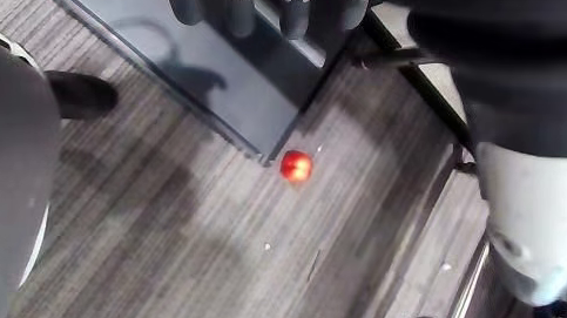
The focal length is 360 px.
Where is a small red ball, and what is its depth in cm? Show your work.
Location: (296, 167)
Edges: (279, 167), (312, 167)
Size in the image = 312 - 279 = 33 px
True size ≈ 6.1 cm
Distance = focal length · true size / size in the image = 360 · 6.1 / 33 = 66.5 cm
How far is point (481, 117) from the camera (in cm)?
8.7
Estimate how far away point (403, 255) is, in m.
0.830
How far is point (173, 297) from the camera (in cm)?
60.1
